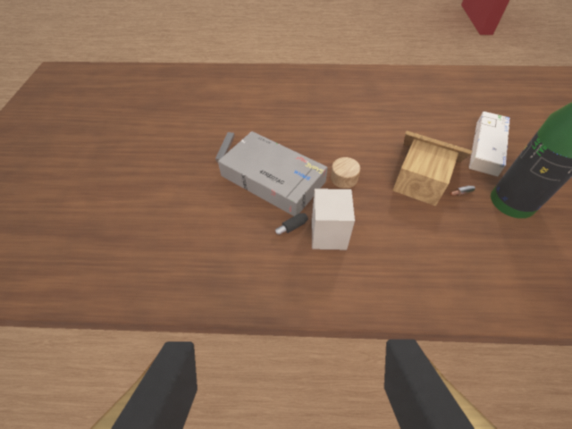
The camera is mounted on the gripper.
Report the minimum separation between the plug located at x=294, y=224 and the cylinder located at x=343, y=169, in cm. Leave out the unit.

7.3

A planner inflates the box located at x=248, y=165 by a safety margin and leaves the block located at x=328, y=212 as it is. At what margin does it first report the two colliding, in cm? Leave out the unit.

1.9

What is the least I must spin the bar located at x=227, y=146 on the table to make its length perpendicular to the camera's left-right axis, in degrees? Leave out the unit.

13

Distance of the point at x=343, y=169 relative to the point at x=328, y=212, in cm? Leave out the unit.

11.4

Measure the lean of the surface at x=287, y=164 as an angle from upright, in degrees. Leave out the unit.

90

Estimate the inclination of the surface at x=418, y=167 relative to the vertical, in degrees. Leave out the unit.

90

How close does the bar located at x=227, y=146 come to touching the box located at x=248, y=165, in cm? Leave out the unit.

1.6

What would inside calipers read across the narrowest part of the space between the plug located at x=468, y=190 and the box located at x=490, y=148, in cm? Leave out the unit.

4.1

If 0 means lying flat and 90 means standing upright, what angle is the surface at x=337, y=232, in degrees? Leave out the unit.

90

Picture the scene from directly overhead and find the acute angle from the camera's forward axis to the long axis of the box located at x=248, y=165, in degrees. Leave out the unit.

54

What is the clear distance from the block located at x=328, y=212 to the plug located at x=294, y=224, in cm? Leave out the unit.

0.5

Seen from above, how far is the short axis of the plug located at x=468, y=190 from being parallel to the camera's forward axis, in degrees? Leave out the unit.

16

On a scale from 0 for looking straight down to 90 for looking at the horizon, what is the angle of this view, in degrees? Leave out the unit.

36

